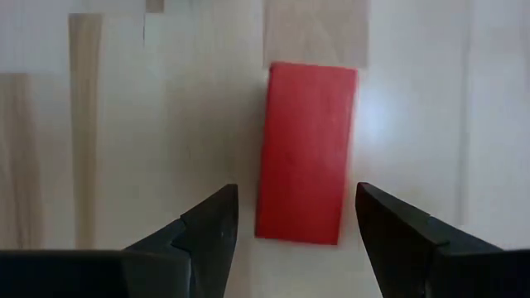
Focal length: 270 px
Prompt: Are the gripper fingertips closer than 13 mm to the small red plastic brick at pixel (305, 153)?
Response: No.

